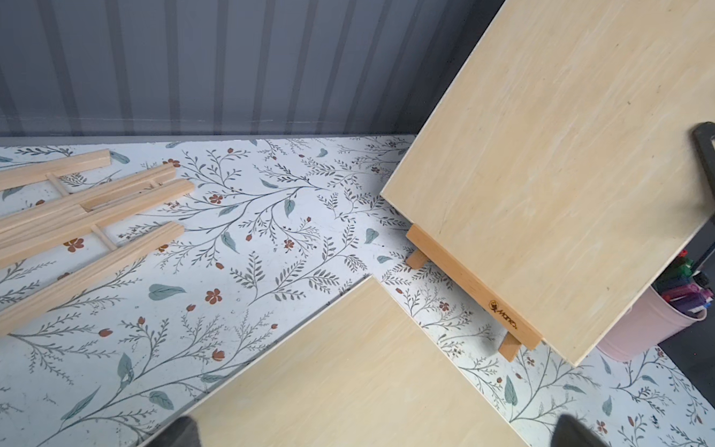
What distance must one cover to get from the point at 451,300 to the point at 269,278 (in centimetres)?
23.6

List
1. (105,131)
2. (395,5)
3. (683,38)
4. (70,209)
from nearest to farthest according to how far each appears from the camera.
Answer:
1. (683,38)
2. (70,209)
3. (105,131)
4. (395,5)

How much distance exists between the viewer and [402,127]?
72.6 centimetres

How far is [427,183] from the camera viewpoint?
430 millimetres

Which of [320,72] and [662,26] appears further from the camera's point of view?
[320,72]

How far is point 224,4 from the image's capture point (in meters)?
0.444

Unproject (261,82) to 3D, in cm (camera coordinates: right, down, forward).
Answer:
(-13.8, -19.3, 53.5)

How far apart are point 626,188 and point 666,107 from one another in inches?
2.86

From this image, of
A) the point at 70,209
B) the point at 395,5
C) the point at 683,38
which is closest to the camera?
the point at 683,38

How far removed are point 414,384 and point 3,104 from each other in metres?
0.544

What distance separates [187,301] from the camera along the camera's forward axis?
0.367 meters

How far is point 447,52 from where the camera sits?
0.635 m

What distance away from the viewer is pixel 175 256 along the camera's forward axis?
1.292 ft

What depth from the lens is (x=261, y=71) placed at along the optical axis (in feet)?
1.715

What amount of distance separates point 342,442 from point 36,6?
1.634ft

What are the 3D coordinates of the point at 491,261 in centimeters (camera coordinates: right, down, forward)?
(14.9, 4.0, 39.1)

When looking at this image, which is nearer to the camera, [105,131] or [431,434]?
[431,434]

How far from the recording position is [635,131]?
32.5 cm

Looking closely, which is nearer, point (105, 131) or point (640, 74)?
point (640, 74)

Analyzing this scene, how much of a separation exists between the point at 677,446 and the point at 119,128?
825 millimetres

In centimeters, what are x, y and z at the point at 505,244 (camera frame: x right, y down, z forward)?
(16.1, 2.2, 38.3)

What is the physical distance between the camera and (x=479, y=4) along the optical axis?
23.34 inches

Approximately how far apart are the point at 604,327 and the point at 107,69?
1.986 feet
